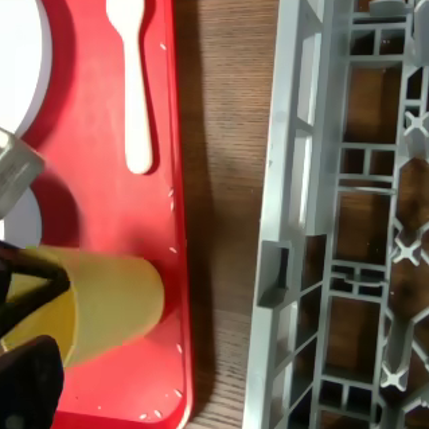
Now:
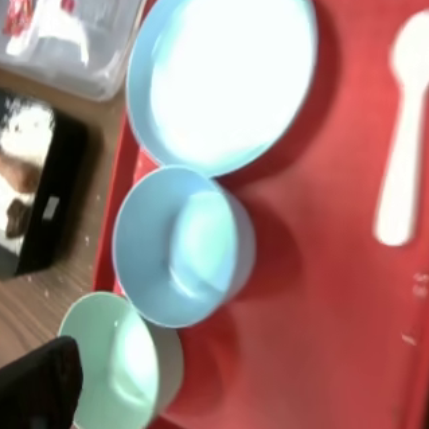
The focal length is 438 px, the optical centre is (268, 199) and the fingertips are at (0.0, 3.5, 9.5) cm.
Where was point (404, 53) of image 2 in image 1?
[114, 3]
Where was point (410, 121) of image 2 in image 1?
[132, 62]
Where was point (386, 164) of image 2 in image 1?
[124, 104]
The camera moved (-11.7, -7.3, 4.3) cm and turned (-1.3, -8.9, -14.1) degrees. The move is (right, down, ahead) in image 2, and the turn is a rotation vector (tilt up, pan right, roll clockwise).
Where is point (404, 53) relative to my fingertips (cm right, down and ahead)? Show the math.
Same point in image 1: (114, 3)
Lens distortion: small
Without the rotation = (114, 3) rotated by (1.3, 8.9, 14.1) degrees = (237, -25)
Shift in x = 237 - 404 = -167 px
Pixels from centre = 237 - 268 = -31 px
Depth = (focal length · move right - pixels from centre · move ahead) / shift = (438 · (-11.7) - (-31) · 4.3) / (-167) = (-5124.6 - (-133.3)) / (-167) = -4991.3 / (-167) = 29.9 cm
Right of the camera = (x - centre x) · depth / focal length = (404 - 268) · 29.9 / 438 = 9.3 cm
Down from the camera = (y - centre y) · depth / focal length = (53 - 199) · 29.9 / 438 = -10.0 cm
From the fingertips = (right, down, depth) - fingertips = (9.3, -10.0, 29.9) - (0.0, 3.5, 9.5) = (9.3, -13.5, 20.4) cm
Between the fingers? no
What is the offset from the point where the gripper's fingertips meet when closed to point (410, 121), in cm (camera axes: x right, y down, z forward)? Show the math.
Same point in image 1: (132, 62)
Lens distortion: small
Without the rotation = (132, 62) rotated by (1.3, 8.9, 14.1) degrees = (240, 35)
Shift in x = 240 - 410 = -170 px
Pixels from centre = 240 - 268 = -28 px
Depth = (focal length · move right - pixels from centre · move ahead) / shift = (438 · (-11.7) - (-28) · 4.3) / (-170) = (-5124.6 - (-120.4)) / (-170) = -5004.2 / (-170) = 29.4 cm
Right of the camera = (x - centre x) · depth / focal length = (410 - 268) · 29.4 / 438 = 9.5 cm
Down from the camera = (y - centre y) · depth / focal length = (121 - 199) · 29.4 / 438 = -5.2 cm
From the fingertips = (right, down, depth) - fingertips = (9.5, -5.2, 29.4) - (0.0, 3.5, 9.5) = (9.5, -8.7, 19.9) cm
Between the fingers? no
